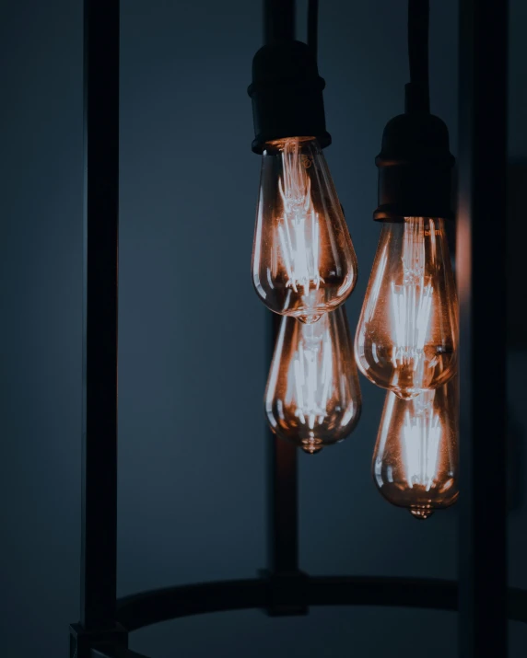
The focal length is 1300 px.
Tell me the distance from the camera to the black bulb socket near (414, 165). 80.0 cm.
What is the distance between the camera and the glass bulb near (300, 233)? 80.2 cm.
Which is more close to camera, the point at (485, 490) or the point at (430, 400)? The point at (485, 490).
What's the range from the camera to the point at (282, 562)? 107.8 cm.
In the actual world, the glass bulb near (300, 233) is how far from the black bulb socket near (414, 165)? 8.2 cm.
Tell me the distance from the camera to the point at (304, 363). 96.5 cm.
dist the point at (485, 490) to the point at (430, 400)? 28.5 cm.
